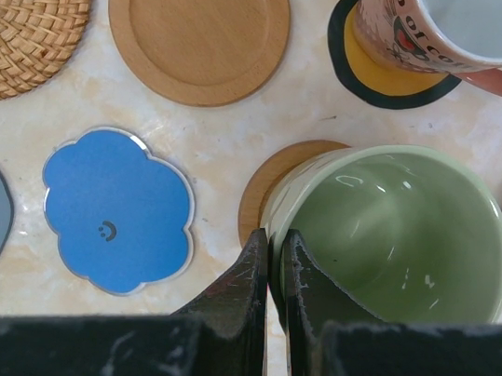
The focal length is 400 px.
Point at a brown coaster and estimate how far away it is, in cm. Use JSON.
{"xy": [198, 8], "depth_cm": 20.2}
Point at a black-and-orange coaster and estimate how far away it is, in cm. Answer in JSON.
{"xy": [393, 88], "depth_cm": 22.9}
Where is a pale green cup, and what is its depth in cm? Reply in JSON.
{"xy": [393, 211], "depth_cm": 19.0}
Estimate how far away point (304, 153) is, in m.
0.223
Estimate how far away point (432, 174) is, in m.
0.153
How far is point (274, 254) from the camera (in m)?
0.124
